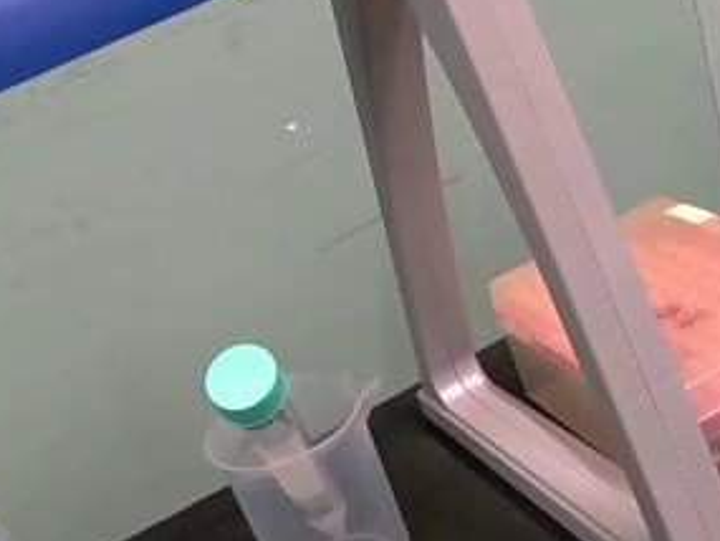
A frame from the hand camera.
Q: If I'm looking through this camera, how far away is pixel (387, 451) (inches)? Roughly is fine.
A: Maybe 16 inches.
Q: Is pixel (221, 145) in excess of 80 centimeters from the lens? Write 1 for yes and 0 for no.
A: 0
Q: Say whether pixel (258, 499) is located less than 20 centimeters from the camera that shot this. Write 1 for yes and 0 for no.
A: 0
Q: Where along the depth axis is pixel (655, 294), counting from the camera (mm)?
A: Close to 330 millimeters.
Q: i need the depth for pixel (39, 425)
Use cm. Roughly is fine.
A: I'd say 68 centimeters.
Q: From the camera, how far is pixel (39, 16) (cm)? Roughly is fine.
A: Looks like 24 centimeters.
